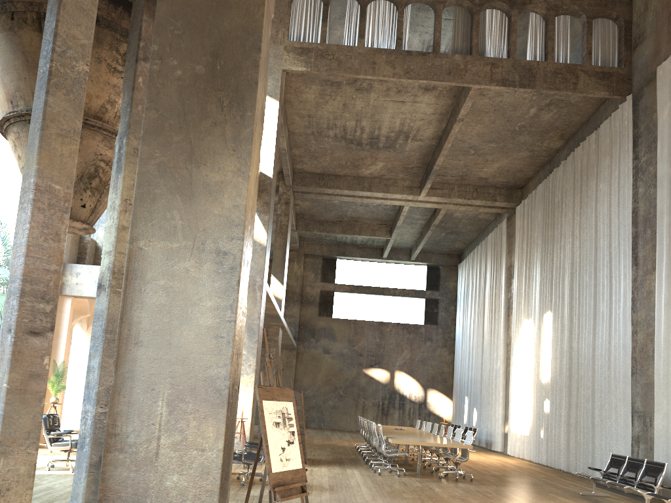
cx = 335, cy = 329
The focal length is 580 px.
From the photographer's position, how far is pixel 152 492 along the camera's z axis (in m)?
5.20

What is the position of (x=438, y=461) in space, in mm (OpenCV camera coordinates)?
(2482, 3177, 13847)

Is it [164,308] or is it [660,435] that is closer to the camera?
[164,308]

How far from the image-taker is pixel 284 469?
539 centimetres

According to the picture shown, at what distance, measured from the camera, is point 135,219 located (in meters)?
5.51

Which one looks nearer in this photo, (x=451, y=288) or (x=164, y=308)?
(x=164, y=308)

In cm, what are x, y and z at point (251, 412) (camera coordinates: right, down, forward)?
(-177, 175, 1207)

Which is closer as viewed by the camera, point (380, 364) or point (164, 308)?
point (164, 308)

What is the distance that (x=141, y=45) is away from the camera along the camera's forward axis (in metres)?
6.90

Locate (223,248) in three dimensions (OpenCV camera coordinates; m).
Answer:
(-1.07, -0.77, 5.49)

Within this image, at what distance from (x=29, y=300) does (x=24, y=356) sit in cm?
46

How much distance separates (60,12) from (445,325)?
25839 millimetres

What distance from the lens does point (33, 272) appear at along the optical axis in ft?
15.5

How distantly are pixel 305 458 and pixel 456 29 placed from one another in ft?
36.8

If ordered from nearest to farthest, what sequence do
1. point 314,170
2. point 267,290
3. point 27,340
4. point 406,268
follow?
point 27,340 < point 267,290 < point 314,170 < point 406,268

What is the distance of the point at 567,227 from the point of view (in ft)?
51.9

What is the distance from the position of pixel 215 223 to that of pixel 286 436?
7.09 feet

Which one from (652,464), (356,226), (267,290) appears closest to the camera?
(652,464)

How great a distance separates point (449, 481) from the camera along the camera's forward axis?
11657mm

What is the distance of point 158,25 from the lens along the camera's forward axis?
18.9 feet

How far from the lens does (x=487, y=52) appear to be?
534 inches

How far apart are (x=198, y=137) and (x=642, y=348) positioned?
10173 millimetres

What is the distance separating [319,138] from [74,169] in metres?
13.5
